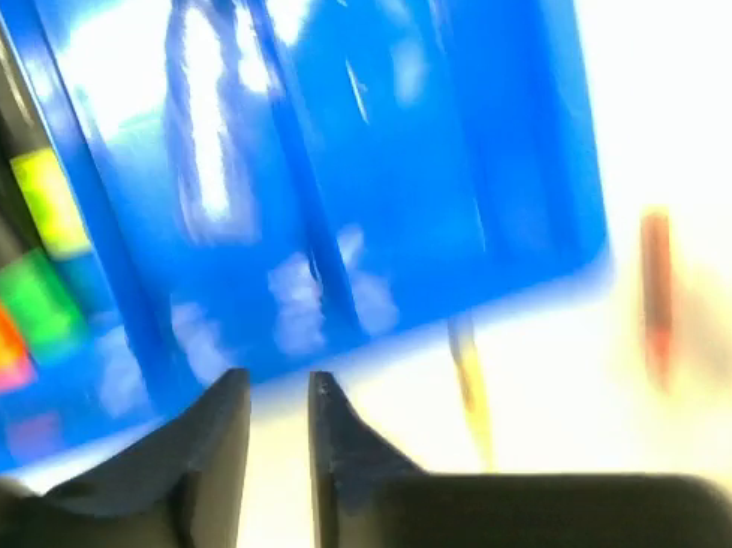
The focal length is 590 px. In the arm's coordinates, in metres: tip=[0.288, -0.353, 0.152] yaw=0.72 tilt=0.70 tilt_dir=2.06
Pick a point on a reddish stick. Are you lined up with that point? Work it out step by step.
Reddish stick: pixel (656, 289)
Spot straight below the gripper: (238, 296)
Offset right in the picture ≈ 0.222 m
Offset up in the picture ≈ -0.003 m
Picture right, in the arm's axes = (cos(yaw), sin(yaw)) = (cos(0.72), sin(0.72)) = (0.752, 0.659)
Picture up, in the arm's axes = (-sin(yaw), cos(yaw)) = (-0.659, 0.752)
Move = offset right × picture right + offset up × picture up = 0.222 × (0.752, 0.659) + (-0.003) × (-0.659, 0.752) = (0.169, 0.144) m
New position = tip + move = (0.288, -0.353) + (0.169, 0.144) = (0.457, -0.209) m
Length of the move = √(0.169² + 0.144²) = 0.222 m
Lined up (within 0.02 m)? 0.222 ≥ 0.02, so no
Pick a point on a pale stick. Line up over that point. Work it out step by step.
Pale stick: pixel (472, 387)
Spot straight below the gripper: (238, 296)
Offset right in the picture ≈ 0.121 m
Offset up in the picture ≈ -0.052 m
Picture right, in the arm's axes = (cos(yaw), sin(yaw)) = (cos(0.72), sin(0.72)) = (0.752, 0.659)
Picture up, in the arm's axes = (-sin(yaw), cos(yaw)) = (-0.659, 0.752)
Move = offset right × picture right + offset up × picture up = 0.121 × (0.752, 0.659) + (-0.052) × (-0.659, 0.752) = (0.125, 0.041) m
New position = tip + move = (0.288, -0.353) + (0.125, 0.041) = (0.413, -0.312) m
Length of the move = √(0.125² + 0.041²) = 0.132 m
Lined up to begin with (within 0.02 m)? 0.132 ≥ 0.02, so no
